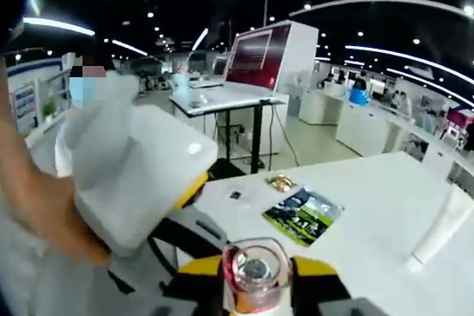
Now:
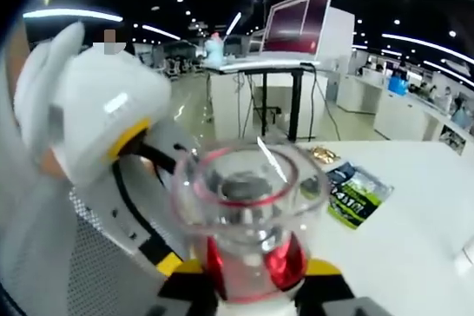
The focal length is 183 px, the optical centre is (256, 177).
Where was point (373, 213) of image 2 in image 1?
[325, 233]
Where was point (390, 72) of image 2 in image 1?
[352, 82]
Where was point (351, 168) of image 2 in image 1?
[306, 194]
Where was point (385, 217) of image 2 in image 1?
[337, 234]
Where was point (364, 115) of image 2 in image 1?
[325, 127]
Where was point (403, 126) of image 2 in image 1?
[365, 135]
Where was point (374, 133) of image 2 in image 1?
[336, 143]
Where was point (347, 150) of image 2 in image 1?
[303, 176]
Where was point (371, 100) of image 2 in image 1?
[332, 112]
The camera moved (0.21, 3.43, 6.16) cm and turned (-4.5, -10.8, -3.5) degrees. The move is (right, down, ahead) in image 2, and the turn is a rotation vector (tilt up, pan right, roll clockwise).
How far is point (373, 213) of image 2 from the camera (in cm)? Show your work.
Same point in image 1: (325, 233)
Lens distortion: too large to triangulate
Depth ~ 23.8 cm
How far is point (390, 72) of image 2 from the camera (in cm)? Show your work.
Same point in image 1: (352, 82)
Lens distortion: too large to triangulate
Depth ~ 341.8 cm
